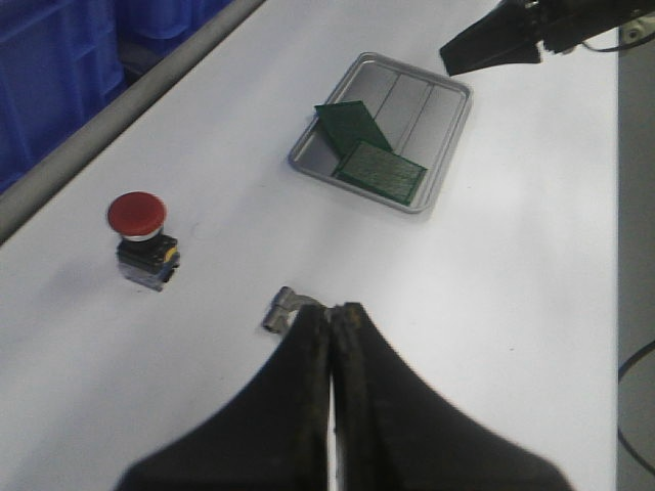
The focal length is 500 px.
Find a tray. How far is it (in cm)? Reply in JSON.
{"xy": [420, 107], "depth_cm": 58.9}
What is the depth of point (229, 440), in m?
0.06
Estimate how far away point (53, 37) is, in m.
0.37
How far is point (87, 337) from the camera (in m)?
0.37
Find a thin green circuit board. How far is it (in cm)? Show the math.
Pixel: (374, 169)
Edges: (346, 157), (417, 188)
Apparent size = √((417 − 346)² + (188 − 157)²) = 77 px
Physical size ≈ 7.8 cm
Distance from the camera = focal length × physical size ÷ apparent size = 500 × 7.8 ÷ 77 = 50.6 cm
